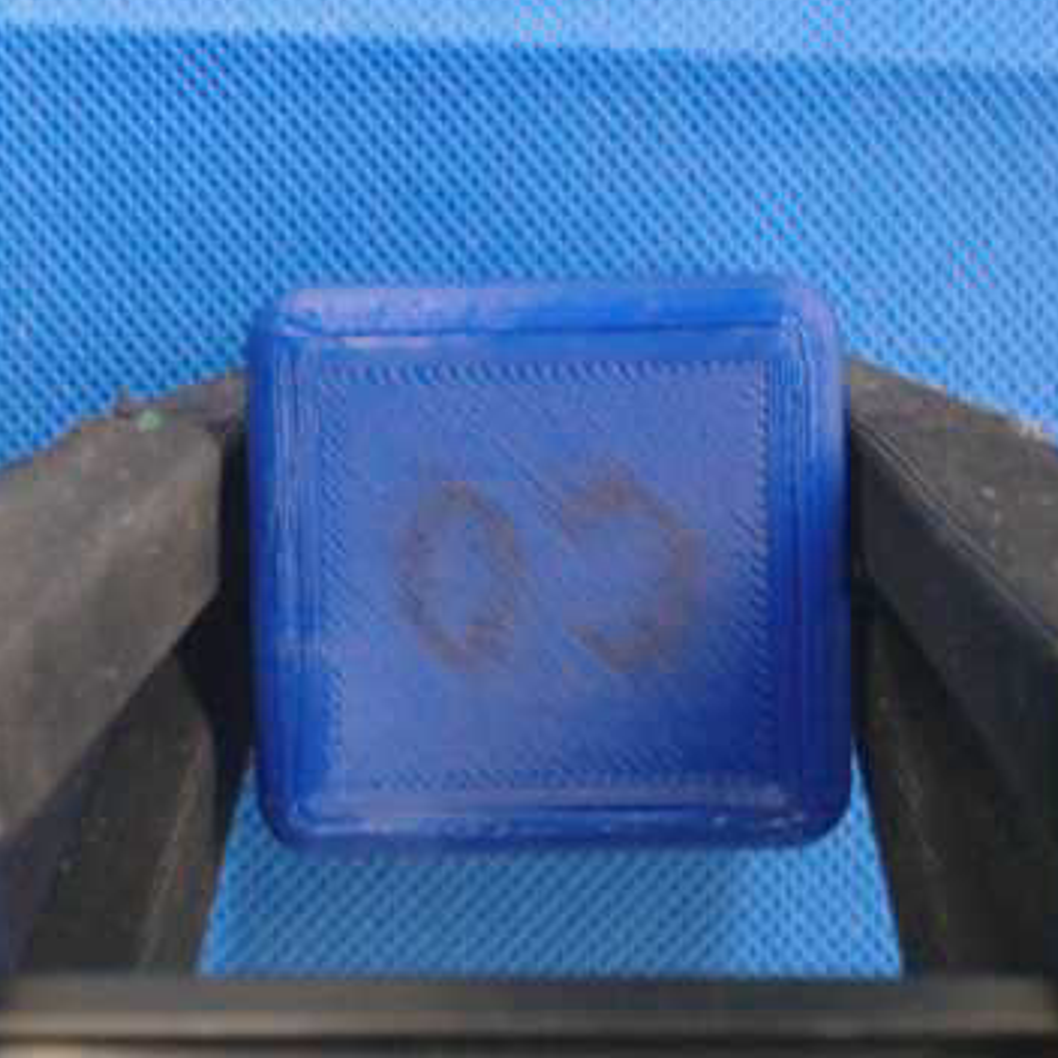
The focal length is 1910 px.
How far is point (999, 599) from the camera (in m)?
0.107
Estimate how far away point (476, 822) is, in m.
0.133
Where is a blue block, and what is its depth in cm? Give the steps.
Location: (542, 551)
Edge pixels: (253, 568), (842, 560)
Size in pixels = sqrt((842 - 253)^2 + (568 - 560)^2) = 589 px
Actual size ≈ 4.1 cm
Distance = focal length * actual size / size in pixels = 1910 * 4.1 / 589 = 13.3 cm
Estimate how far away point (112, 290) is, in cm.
17.3
